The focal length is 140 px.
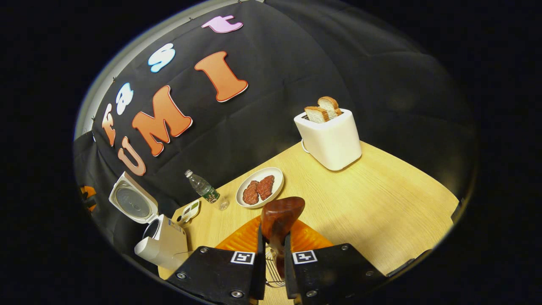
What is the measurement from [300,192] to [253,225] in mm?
291

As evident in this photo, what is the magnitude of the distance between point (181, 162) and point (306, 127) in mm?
696

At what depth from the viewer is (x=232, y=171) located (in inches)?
28.54

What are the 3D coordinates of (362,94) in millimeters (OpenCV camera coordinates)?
(446, -339, 491)

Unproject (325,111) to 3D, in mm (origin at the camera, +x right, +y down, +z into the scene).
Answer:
(135, -125, 306)

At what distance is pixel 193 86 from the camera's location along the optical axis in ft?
1.613

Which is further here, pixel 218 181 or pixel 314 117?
pixel 218 181

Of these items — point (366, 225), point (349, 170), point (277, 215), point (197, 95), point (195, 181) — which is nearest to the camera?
point (277, 215)

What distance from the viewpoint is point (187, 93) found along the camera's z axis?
1.640 ft

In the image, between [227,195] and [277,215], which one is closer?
[277,215]

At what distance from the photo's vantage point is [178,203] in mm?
795

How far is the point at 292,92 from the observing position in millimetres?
587

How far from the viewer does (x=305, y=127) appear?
0.383 meters

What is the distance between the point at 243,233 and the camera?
0.097 metres

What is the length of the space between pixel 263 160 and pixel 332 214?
0.511 meters

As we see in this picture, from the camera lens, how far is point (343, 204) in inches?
10.42

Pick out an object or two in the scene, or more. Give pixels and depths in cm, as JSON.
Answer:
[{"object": "wooden spoon", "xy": [280, 218], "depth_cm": 8.6}]

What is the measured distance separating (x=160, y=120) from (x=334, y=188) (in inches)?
33.51
